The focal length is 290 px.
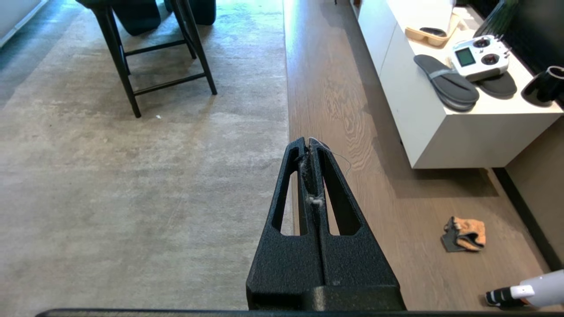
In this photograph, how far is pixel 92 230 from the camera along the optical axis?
1.067 metres

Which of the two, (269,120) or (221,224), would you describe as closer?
(221,224)

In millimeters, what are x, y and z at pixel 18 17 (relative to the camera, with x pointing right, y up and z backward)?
(-1579, 874, -1703)

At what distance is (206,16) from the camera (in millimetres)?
1868

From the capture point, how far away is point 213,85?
1484 mm

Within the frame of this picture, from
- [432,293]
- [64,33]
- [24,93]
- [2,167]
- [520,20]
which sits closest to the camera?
[432,293]

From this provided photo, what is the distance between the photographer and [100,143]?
4.307 feet

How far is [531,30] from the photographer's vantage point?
3.474 ft

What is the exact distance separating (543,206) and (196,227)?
1.262 m

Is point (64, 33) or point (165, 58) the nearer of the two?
point (165, 58)

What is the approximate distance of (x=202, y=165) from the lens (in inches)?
49.03

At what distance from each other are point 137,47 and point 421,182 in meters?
1.772

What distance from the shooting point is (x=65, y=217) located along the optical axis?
43.07 inches

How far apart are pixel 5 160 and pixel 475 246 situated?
6.395ft

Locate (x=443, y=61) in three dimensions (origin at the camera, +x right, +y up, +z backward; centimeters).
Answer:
(58.6, 37.2, -103.9)

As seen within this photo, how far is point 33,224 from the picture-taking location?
107.5 centimetres

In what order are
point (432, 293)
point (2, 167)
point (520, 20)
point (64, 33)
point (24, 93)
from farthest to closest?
point (64, 33)
point (24, 93)
point (2, 167)
point (520, 20)
point (432, 293)

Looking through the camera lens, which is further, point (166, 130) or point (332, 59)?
point (332, 59)

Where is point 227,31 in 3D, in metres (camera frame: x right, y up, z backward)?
(-0.370, 0.875, -1.893)

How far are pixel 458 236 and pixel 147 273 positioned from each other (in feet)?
3.631

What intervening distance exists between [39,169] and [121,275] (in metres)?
0.661

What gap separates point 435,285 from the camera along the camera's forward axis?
3.165 feet

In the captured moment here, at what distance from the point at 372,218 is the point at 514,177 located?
60.4cm
